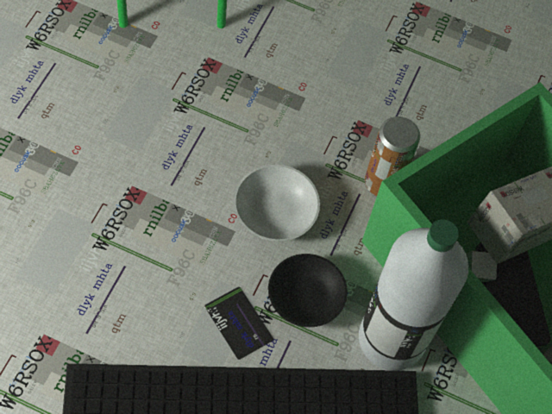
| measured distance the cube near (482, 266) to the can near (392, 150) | 0.18 m |
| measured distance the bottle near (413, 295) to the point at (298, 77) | 0.50 m |
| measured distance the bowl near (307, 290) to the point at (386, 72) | 0.37 m |
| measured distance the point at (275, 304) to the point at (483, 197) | 0.34 m |
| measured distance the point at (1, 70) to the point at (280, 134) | 0.41 m |
